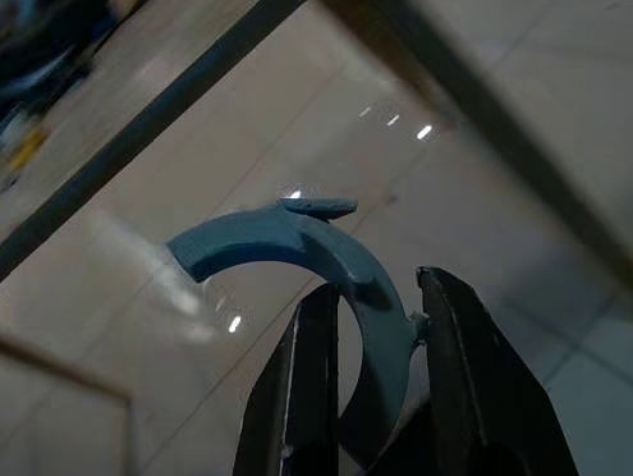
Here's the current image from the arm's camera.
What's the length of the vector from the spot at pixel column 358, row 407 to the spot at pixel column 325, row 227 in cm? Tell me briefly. Estimated: 3.6 cm.
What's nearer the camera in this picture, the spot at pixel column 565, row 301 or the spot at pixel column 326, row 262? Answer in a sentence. The spot at pixel column 326, row 262 is closest.
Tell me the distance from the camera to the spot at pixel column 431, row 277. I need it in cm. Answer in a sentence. The depth is 9.9 cm.
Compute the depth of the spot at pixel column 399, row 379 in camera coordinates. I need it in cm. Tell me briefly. Looks like 9.3 cm.
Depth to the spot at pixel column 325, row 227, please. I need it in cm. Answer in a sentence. I'd say 10.7 cm.
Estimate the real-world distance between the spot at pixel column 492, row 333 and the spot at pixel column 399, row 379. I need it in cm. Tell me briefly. Straight line: 1.9 cm.
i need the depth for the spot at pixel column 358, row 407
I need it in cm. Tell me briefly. Approximately 10.0 cm.
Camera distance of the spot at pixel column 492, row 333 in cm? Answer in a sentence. The camera is 8.4 cm from the spot at pixel column 492, row 333.
